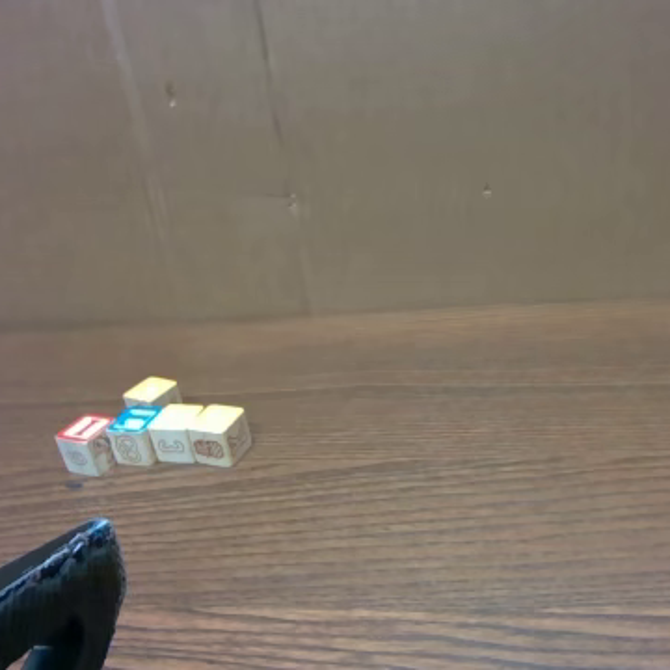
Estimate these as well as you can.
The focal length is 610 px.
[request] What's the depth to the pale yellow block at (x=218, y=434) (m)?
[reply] 0.410 metres.
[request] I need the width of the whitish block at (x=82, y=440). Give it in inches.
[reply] Maybe 1.3 inches.
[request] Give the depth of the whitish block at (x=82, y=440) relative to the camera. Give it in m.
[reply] Maybe 0.413 metres.
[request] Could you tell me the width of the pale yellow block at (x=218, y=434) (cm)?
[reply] Close to 3.8 centimetres.
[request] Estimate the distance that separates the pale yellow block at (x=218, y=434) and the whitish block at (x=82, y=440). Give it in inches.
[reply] Roughly 3.8 inches.
